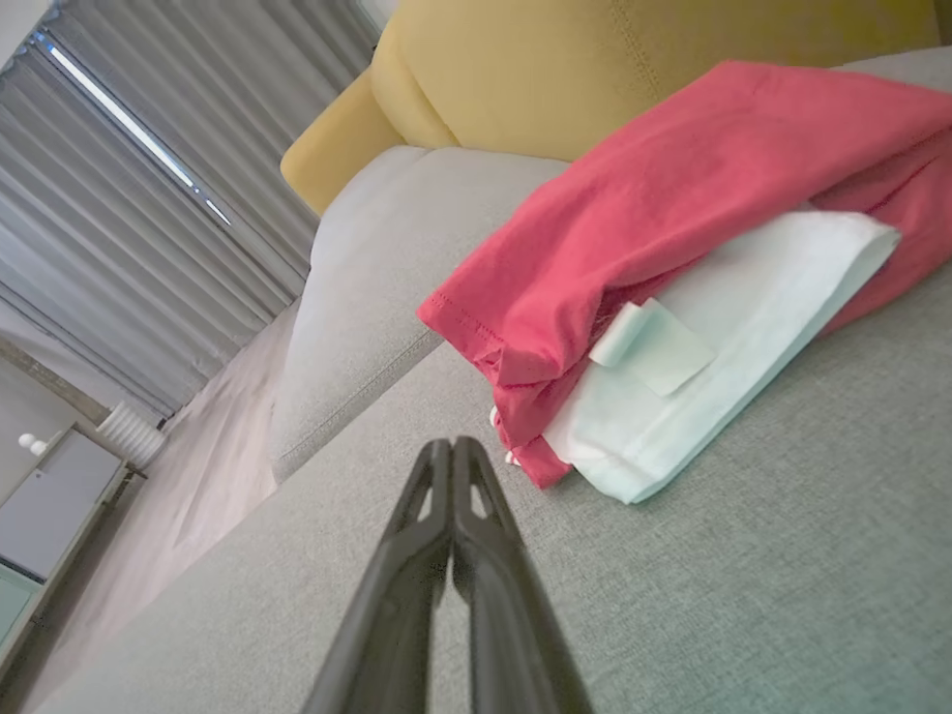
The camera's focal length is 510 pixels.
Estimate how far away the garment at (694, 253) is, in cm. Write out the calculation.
Actual size: about 19.0 cm
Edges: (492, 384), (945, 92)
Apparent size = sqrt((945 - 492)^2 + (384 - 92)^2) = 539 px
Distance = focal length * actual size / apparent size = 510 * 19.0 / 539 = 18.0 cm
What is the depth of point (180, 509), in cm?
205.0
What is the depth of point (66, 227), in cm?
322.3
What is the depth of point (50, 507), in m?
2.306
